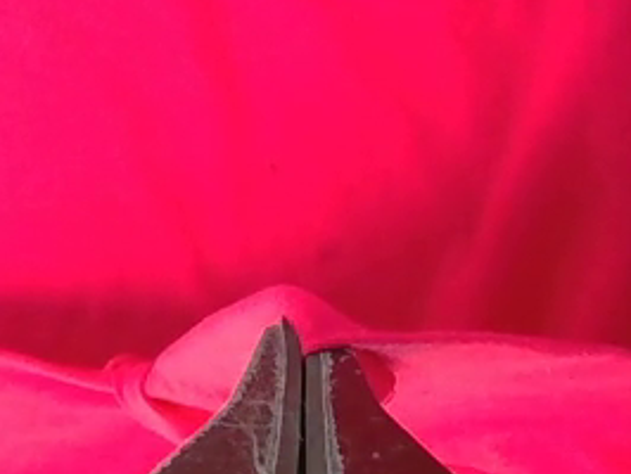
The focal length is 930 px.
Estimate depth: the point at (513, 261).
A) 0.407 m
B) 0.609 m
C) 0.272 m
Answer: C)
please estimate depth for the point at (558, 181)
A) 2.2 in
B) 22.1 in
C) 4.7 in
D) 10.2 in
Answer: D)
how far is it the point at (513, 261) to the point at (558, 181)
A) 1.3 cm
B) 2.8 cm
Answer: B)
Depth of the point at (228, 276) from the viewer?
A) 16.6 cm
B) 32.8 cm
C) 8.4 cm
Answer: B)
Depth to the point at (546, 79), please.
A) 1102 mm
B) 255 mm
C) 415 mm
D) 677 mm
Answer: B)
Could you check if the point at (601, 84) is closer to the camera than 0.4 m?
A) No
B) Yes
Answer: B)
